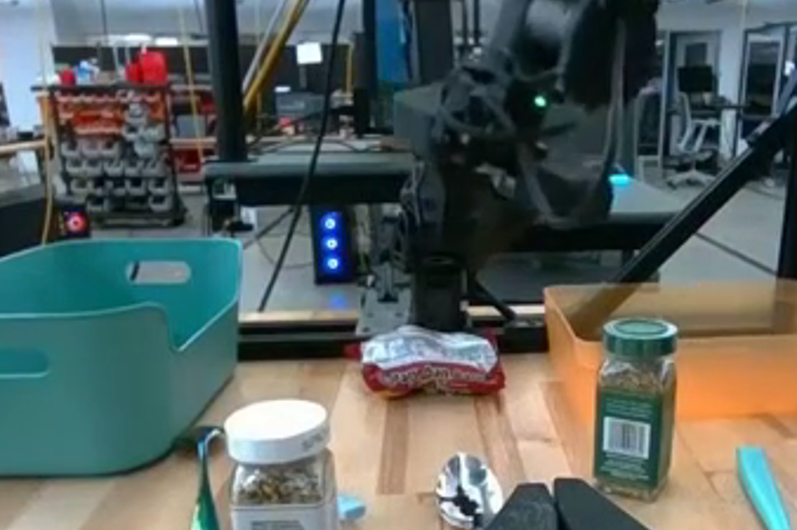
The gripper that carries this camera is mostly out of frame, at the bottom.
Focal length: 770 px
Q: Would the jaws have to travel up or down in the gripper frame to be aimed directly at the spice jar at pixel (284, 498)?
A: Move down.
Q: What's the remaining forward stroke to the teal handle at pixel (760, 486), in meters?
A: Close to 0.321 m.
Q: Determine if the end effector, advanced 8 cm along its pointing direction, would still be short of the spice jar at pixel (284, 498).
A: Yes
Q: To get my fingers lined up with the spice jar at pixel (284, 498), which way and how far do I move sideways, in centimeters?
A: About 9.5 cm left.
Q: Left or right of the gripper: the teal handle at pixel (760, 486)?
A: Right!
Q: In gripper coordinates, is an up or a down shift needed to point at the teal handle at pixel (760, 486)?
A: Shift down.
